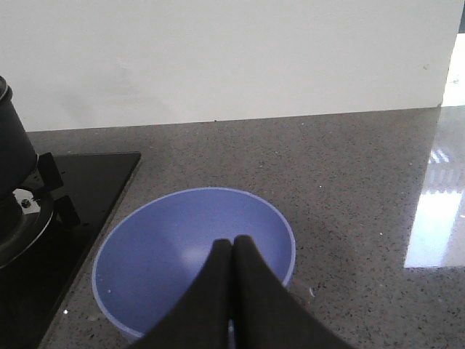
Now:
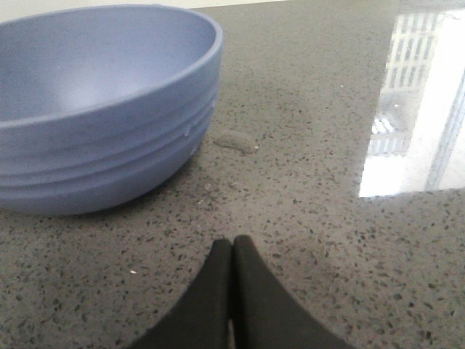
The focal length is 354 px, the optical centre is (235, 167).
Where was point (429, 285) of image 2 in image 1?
out of view
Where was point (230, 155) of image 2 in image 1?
hidden
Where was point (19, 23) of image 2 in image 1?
[155, 200]
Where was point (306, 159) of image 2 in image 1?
[351, 315]
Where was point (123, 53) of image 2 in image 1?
[220, 217]
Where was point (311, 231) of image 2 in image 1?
out of view
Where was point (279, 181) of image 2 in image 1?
hidden
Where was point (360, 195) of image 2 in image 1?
out of view
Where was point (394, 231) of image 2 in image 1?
out of view
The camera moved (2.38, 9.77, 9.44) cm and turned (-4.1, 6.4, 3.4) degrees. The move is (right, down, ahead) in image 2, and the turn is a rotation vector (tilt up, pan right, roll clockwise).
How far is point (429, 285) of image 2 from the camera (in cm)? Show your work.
Match in image 1: out of view, so can't triangulate
Depth ≈ 14.2 cm
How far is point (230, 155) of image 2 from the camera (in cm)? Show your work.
Match in image 1: hidden, so can't triangulate
Depth ≈ 21.9 cm
